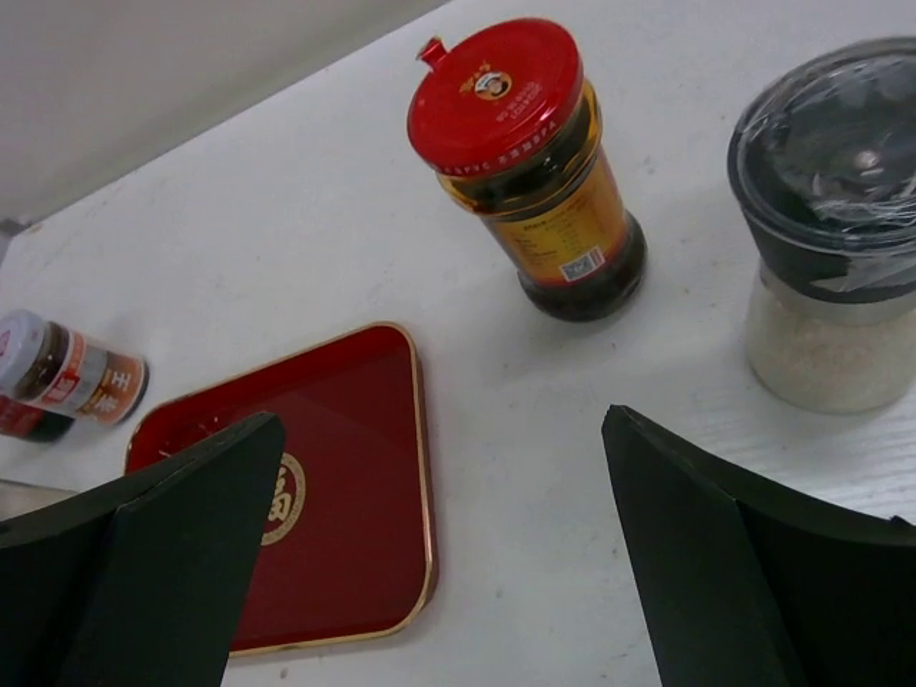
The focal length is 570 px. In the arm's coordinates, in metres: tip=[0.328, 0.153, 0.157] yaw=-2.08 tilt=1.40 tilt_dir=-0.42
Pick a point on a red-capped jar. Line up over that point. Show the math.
Red-capped jar: pixel (504, 118)
Spot straight below the gripper: (593, 518)
Offset right in the image ≈ 0.025 m, after correcting for the viewing angle (in raw pixels, the point is left of the landing spot)
Offset up in the image ≈ 0.101 m
Image right, in the arm's axes = (cos(yaw), sin(yaw)) = (cos(-2.08), sin(-2.08)) = (-0.487, -0.873)
Image up, in the arm's axes = (-sin(yaw), cos(yaw)) = (0.873, -0.487)
Move = offset right × image right + offset up × image up = 0.025 × (-0.487, -0.873) + 0.101 × (0.873, -0.487) = (0.076, -0.071) m
New position = tip + move = (0.328, 0.153) + (0.076, -0.071) = (0.404, 0.082) m
Length of the move = √(0.076² + (-0.071)²) = 0.104 m
Lined up to begin with (within 0.02 m)? 0.104 ≥ 0.02, so no
